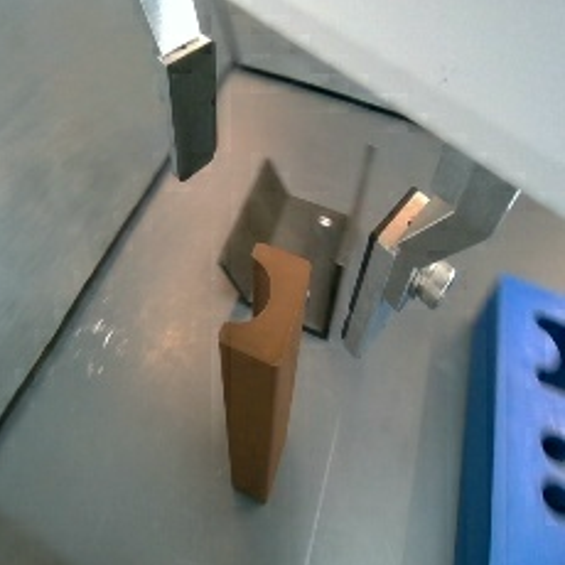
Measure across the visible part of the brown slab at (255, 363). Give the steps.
Physical span ≈ 14.9 cm
Edges: (237, 488), (273, 250)
Span in pixels = √((273 − 237)² + (488 − 250)²) = 241 px
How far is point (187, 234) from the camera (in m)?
0.41
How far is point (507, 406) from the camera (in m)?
0.26
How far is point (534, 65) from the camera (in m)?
0.06
